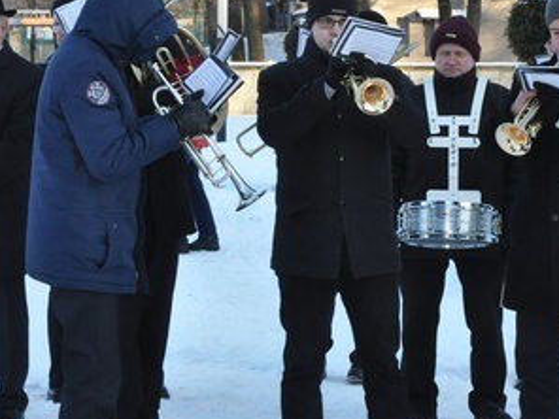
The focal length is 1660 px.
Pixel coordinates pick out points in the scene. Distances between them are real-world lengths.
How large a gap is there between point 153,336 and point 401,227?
115cm

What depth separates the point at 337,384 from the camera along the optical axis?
8.57 metres

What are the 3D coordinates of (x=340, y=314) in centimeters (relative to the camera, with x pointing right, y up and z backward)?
(39, -67, -1064)

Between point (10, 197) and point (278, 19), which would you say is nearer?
point (10, 197)

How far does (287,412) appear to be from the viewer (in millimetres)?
6057

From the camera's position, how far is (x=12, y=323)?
24.7 ft

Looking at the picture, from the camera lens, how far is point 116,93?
5668 millimetres

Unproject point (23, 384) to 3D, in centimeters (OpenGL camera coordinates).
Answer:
(-118, -81, -779)

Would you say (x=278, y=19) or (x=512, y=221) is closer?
(x=512, y=221)

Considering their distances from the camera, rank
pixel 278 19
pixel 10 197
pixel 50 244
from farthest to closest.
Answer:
pixel 278 19 > pixel 10 197 > pixel 50 244

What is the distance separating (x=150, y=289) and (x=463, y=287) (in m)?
1.59

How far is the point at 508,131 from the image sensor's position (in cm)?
576

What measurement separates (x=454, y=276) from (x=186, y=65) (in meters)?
5.63

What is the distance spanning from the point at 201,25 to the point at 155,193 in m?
43.6

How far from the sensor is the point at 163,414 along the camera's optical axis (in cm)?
787

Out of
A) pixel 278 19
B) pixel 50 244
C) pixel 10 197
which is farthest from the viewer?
pixel 278 19

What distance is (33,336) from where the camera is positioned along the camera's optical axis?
9.92 metres

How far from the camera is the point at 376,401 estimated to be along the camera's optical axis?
6.02 metres

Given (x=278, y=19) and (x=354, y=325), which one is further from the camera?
(x=278, y=19)

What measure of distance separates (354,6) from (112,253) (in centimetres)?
137

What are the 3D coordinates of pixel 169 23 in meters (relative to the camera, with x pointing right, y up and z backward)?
(-0.38, 0.65, -5.83)

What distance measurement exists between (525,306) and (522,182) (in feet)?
1.60

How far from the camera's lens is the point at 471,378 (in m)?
7.88
